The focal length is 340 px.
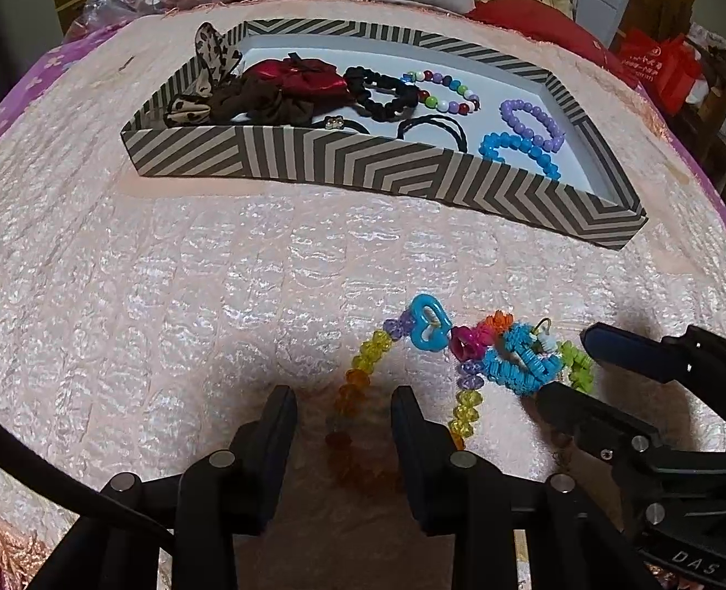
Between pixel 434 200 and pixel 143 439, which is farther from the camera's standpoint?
pixel 434 200

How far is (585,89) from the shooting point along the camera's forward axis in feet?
1.205

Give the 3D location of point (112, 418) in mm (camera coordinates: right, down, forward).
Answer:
(-104, 50, 105)

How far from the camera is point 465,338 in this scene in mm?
126

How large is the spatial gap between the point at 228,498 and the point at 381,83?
27.6 centimetres

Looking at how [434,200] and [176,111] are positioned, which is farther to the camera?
[434,200]

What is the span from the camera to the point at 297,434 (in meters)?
0.115

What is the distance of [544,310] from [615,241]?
0.092 m

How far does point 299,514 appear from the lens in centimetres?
10.1

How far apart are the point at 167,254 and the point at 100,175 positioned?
0.360ft

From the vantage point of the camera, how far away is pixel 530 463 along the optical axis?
0.388 ft

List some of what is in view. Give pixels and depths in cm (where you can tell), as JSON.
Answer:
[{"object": "blue heart charm", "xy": [428, 323], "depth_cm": 13.8}, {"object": "red bow", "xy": [299, 75]}, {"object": "multicoloured bracelet", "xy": [447, 89]}, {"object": "peach quilted bed cover", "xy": [153, 298], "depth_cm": 13.5}, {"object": "purple bracelet", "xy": [532, 119]}, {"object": "amber-to-yellow beaded bracelet", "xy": [358, 375]}]

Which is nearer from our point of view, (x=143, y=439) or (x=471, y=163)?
(x=143, y=439)

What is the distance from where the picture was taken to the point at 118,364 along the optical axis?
0.117 m

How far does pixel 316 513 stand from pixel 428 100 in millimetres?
269

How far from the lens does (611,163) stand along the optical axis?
0.626ft

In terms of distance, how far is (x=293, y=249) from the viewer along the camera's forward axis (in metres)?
0.155

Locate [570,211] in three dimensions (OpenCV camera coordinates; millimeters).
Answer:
(120, -49, 165)
